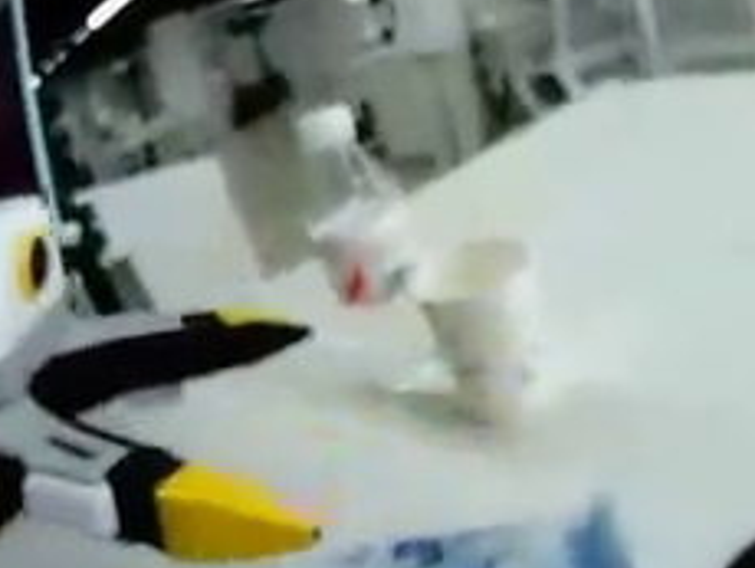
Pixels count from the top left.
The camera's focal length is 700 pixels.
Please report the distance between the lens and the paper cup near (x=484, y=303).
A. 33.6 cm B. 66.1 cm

A. 33.6 cm

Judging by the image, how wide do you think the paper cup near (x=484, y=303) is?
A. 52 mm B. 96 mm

A. 52 mm

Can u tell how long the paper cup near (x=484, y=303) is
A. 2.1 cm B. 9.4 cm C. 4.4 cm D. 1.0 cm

B. 9.4 cm

